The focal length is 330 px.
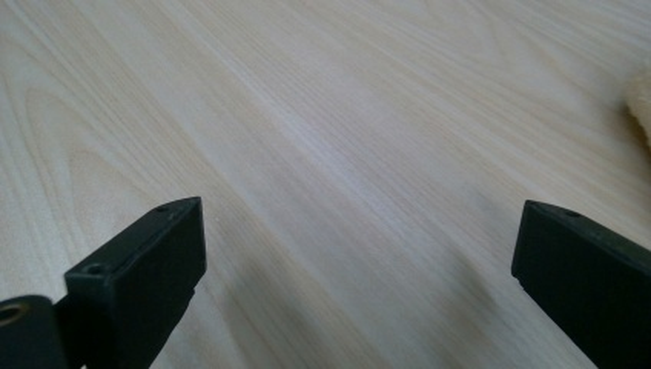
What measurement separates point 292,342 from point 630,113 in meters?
0.163

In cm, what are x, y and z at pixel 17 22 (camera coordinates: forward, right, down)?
(16.3, -15.0, -7.9)

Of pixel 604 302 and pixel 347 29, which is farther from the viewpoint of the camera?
pixel 347 29

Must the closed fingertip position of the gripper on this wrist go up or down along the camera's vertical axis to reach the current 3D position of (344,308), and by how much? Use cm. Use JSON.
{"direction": "down", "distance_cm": 3.2}

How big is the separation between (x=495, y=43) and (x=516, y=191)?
0.078 metres

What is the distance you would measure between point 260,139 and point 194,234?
60 millimetres

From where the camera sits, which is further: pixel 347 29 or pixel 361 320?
pixel 347 29

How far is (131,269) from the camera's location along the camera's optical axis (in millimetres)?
58

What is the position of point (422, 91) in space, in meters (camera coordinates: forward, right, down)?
(0.144, 0.042, -0.040)

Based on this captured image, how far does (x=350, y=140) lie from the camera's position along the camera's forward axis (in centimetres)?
13.2

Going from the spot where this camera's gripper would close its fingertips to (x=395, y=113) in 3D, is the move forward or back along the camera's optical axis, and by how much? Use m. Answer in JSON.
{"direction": "forward", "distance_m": 0.026}

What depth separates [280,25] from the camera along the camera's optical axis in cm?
16.2

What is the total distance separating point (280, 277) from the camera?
0.109 metres

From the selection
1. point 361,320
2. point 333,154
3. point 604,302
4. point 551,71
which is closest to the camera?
point 604,302

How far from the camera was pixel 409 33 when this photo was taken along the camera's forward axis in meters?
0.160

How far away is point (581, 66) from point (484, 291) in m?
0.119

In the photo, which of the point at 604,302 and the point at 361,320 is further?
the point at 361,320

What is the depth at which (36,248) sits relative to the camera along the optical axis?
11.3 centimetres

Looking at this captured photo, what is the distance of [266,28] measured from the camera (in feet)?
0.528

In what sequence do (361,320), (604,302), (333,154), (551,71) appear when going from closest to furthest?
1. (604,302)
2. (361,320)
3. (333,154)
4. (551,71)

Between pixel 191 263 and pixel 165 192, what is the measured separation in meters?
0.052

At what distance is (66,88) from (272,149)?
0.097 metres

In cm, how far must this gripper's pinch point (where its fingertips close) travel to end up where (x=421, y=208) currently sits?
2.7

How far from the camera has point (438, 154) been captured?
130 millimetres

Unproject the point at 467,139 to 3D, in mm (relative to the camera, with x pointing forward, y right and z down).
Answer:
(133, 57, -18)

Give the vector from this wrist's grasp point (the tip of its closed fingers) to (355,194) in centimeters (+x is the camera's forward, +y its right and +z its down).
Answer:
(1.0, 0.2, -0.3)

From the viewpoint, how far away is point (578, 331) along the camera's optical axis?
6.7 centimetres
